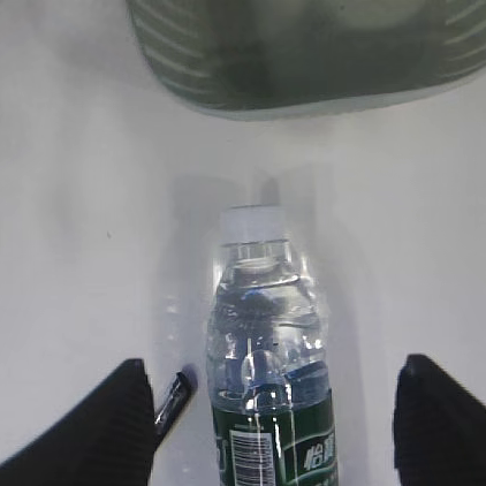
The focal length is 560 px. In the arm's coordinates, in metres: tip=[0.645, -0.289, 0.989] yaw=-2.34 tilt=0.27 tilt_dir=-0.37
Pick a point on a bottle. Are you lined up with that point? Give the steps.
Bottle: pixel (273, 416)
Where the gripper would land: (300, 240)
Offset right in the image: about -0.010 m
Offset up in the image: about -0.072 m
Image right, in the arm's axes = (cos(yaw), sin(yaw)) = (cos(-2.34), sin(-2.34)) = (-0.696, -0.718)
Image up, in the arm's axes = (-sin(yaw), cos(yaw)) = (0.718, -0.696)
Move = offset right * image right + offset up * image up = -0.010 * (-0.696, -0.718) + (-0.072) * (0.718, -0.696) = (-0.045, 0.057) m
Target = tip + move = (0.645, -0.289) + (-0.045, 0.057) = (0.600, -0.232) m
Distance to move = sqrt((-0.045)^2 + 0.057^2) = 0.073 m
Lined up (within 0.02 m)? 0.073 >= 0.02, so no
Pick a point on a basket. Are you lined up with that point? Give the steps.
Basket: pixel (331, 59)
Where the gripper would land: (300, 240)
Offset right in the image: about 0.015 m
Offset up in the image: about 0.094 m
Image right, in the arm's axes = (cos(yaw), sin(yaw)) = (cos(-2.34), sin(-2.34)) = (-0.696, -0.718)
Image up, in the arm's axes = (-sin(yaw), cos(yaw)) = (0.718, -0.696)
Move = offset right * image right + offset up * image up = 0.015 * (-0.696, -0.718) + 0.094 * (0.718, -0.696) = (0.057, -0.076) m
Target = tip + move = (0.645, -0.289) + (0.057, -0.076) = (0.702, -0.365) m
Distance to move = sqrt(0.057^2 + (-0.076)^2) = 0.095 m
Lined up (within 0.02 m)? 0.095 >= 0.02, so no
